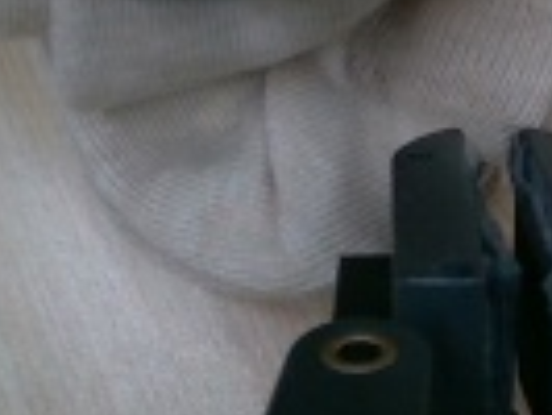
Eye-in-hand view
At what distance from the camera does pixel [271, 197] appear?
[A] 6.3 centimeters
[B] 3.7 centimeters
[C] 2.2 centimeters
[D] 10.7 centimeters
[D]
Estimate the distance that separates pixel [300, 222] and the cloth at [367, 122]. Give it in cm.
1.4 centimeters.
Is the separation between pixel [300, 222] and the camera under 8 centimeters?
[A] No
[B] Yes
[A]
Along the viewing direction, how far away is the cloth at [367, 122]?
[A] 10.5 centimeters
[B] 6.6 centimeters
[A]
